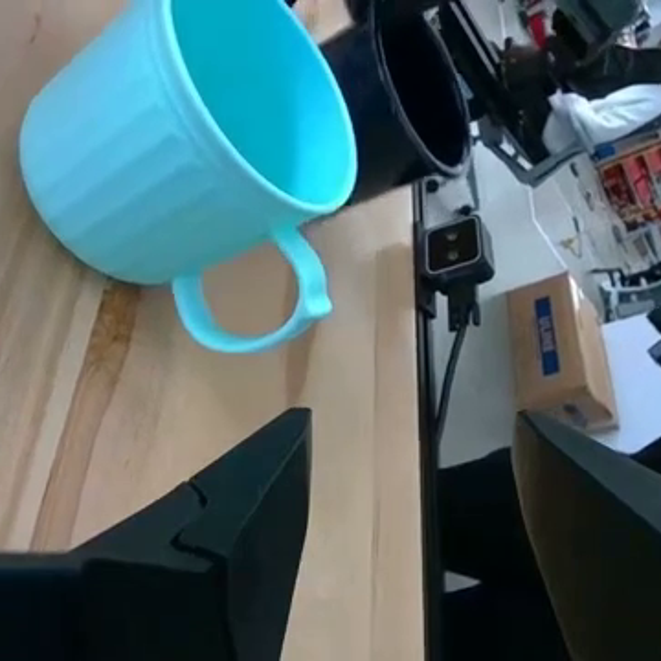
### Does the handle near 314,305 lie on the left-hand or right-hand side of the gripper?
Left.

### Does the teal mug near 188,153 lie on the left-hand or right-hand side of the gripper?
Left.

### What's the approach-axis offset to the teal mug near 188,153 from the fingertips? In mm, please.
About 77 mm.

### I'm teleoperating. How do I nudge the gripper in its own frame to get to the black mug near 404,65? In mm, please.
8 mm to the right; 84 mm up; 255 mm forward.

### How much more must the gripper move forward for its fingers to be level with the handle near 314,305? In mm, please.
About 92 mm.

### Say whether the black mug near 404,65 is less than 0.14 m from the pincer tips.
No.

